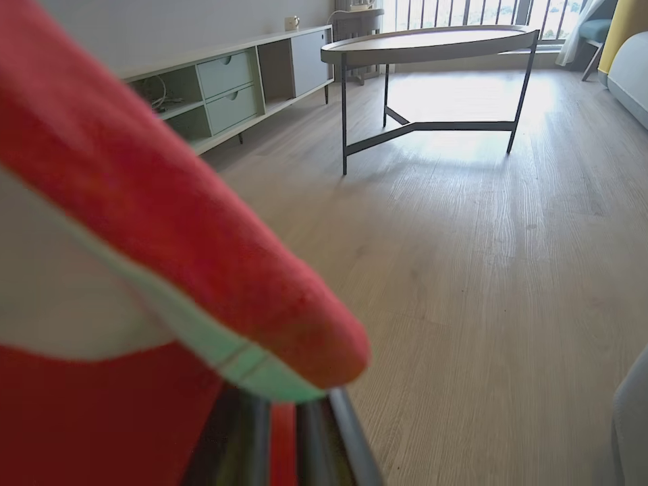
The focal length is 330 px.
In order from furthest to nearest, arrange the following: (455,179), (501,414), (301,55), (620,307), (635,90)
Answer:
1. (301,55)
2. (635,90)
3. (455,179)
4. (620,307)
5. (501,414)

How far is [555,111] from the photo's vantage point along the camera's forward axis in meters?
1.837

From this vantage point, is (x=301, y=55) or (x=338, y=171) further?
(x=301, y=55)

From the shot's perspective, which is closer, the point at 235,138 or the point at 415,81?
the point at 235,138

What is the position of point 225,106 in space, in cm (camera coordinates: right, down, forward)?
(-46.7, -64.7, 154.2)

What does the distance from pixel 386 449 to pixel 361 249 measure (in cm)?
54.9

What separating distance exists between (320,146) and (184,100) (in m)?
0.702

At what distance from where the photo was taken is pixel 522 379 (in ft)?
2.085

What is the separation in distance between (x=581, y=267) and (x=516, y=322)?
0.271 metres

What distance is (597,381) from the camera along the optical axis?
0.622 m

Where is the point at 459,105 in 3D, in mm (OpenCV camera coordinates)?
(780, -799, 2043)

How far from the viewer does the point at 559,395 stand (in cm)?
60.6

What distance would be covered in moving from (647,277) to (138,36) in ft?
6.375

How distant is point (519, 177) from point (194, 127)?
4.441ft

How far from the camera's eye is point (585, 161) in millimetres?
1325

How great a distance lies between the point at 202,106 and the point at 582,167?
150.5 centimetres

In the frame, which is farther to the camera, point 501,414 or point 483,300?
point 483,300

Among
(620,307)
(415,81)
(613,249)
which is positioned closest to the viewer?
(620,307)

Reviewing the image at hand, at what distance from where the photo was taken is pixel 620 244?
3.040 feet

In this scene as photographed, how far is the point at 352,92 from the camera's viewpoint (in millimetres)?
2675

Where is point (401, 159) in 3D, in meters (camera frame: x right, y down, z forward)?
(0.331, -0.362, 1.505)

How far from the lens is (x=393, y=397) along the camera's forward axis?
62.0 cm

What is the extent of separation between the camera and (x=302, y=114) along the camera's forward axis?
2.326 meters
